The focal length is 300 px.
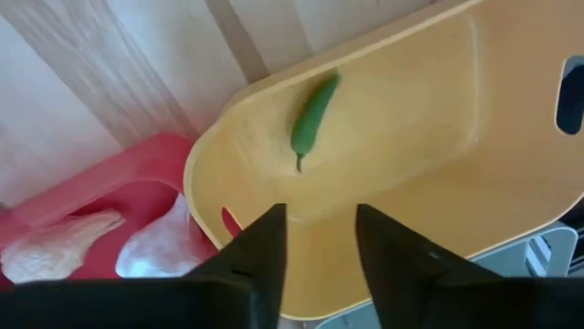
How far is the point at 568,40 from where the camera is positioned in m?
0.143

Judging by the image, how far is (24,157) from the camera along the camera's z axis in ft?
0.583

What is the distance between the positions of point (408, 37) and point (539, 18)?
0.063 metres

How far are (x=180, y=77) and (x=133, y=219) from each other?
11.0 centimetres

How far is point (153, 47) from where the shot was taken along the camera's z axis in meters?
0.162

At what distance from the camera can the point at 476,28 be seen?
0.182 meters

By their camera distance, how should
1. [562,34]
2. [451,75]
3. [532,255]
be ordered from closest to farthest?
[562,34]
[451,75]
[532,255]

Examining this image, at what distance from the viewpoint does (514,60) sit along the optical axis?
175mm

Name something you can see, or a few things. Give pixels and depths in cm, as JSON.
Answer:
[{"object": "green chilli", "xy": [311, 115], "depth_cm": 18.9}]

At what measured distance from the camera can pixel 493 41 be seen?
0.180 m

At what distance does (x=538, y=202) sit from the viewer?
0.185m

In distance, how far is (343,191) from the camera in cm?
23.4

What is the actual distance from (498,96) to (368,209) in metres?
0.162

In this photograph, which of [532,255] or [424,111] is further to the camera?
[532,255]

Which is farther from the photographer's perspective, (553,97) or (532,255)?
(532,255)

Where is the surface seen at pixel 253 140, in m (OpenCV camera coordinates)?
(-0.028, -0.018, 0.198)

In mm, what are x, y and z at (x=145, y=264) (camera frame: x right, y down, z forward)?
(-89, 58, 175)
